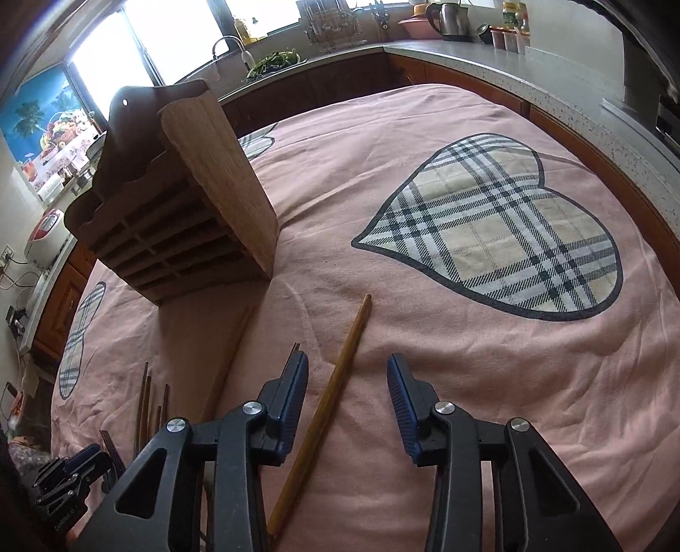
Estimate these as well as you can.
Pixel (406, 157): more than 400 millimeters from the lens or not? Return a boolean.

False

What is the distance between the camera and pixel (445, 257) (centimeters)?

14.9 centimeters.

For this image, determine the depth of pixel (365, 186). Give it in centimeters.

21.2 centimeters.

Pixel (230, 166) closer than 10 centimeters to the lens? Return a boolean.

False

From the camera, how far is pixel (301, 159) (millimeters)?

278 millimeters.

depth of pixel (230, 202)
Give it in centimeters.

14.3 centimeters.

